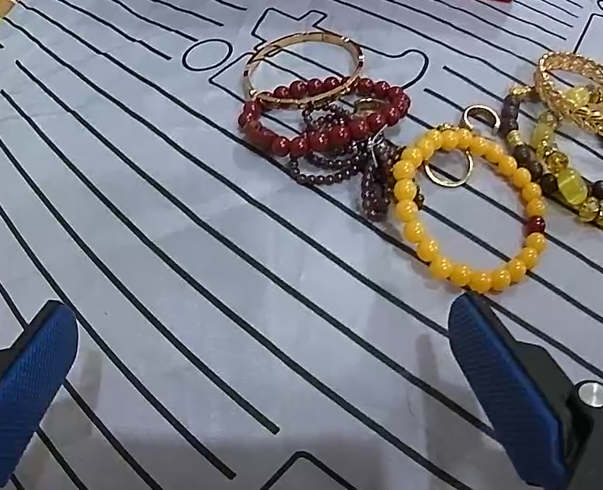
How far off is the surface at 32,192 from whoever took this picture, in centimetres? ~17.5 cm
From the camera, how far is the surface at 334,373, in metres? ~0.137 m
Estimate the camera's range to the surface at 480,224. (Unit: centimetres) ~16.1 cm
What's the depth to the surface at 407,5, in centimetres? ~23.1 cm
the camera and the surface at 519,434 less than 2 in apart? no
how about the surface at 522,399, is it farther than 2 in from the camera yes
